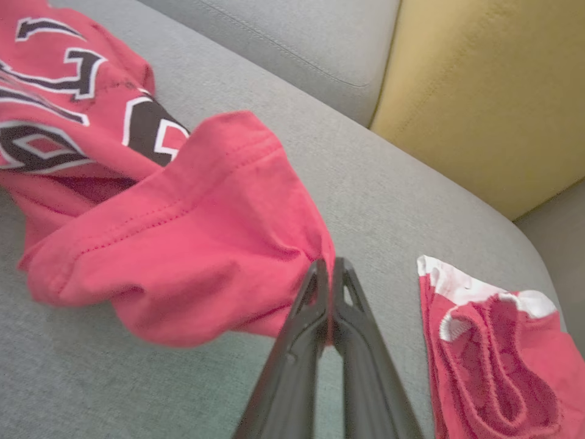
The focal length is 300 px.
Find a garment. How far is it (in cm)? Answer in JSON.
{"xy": [186, 238], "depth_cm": 10.6}
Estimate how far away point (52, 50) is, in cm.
14.6
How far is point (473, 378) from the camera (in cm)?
20.7
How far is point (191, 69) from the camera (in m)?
0.277
